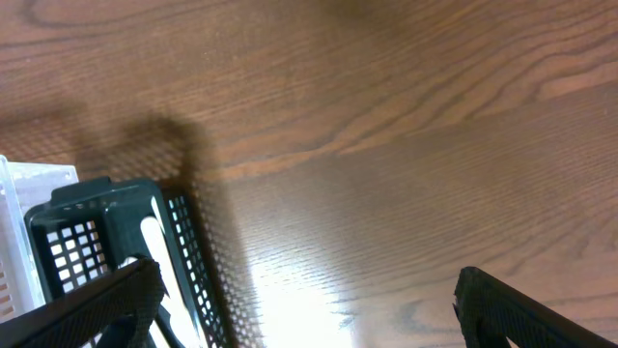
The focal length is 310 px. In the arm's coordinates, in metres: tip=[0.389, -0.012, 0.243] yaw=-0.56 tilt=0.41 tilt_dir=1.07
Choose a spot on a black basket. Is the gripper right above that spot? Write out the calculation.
Black basket: at (84, 231)
Where the gripper would land: (313, 200)
Gap right in the image ≈ -0.238 m
Gap up in the image ≈ -0.031 m
Image right, in the arm's axes = (cos(yaw), sin(yaw)) = (cos(-0.56), sin(-0.56)) = (0.847, -0.531)
Image up, in the arm's axes = (-sin(yaw), cos(yaw)) = (0.531, 0.847)
Move = gap right × image right + gap up × image up = -0.238 × (0.847, -0.531) + (-0.031) × (0.531, 0.847) = (-0.218, 0.100) m
Goal = tip + move = (0.389, -0.012) + (-0.218, 0.100) = (0.171, 0.088) m
Length of the move = √((-0.218)² + 0.100²) = 0.240 m
Lined up (within 0.02 m)? 0.240 ≥ 0.02, so no
